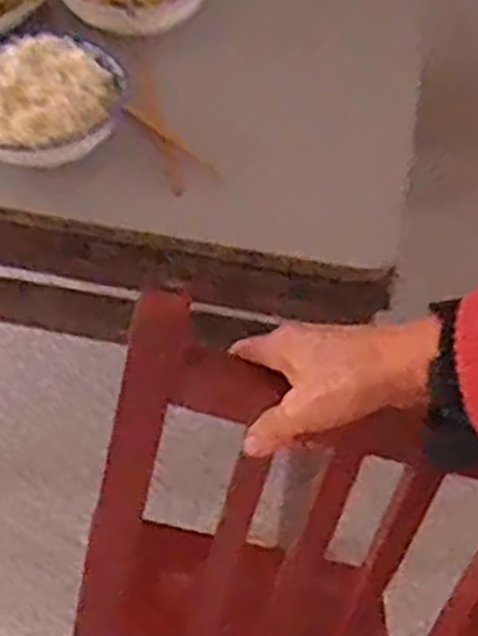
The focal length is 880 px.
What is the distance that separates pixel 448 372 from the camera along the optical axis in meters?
0.428

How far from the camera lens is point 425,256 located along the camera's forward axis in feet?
5.803

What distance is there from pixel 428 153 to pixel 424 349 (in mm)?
1380

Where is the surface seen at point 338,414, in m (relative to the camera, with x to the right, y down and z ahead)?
(0.054, 0.053, 0.479)

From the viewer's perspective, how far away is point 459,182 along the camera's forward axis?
1.737m

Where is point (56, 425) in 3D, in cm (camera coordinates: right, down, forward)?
(-29.7, 17.5, 140.7)

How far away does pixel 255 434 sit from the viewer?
52.6cm

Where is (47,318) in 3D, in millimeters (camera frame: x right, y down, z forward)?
(-209, 0, 954)

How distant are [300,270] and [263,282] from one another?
39 mm

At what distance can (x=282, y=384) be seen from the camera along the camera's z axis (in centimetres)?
51.8

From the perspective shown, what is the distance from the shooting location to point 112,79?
0.826m

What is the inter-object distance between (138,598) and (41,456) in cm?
79.9

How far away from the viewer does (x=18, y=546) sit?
1.285 m

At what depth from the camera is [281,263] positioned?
0.804m

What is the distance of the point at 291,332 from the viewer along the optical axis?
51.0 centimetres

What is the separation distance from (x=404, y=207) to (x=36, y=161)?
3.487ft
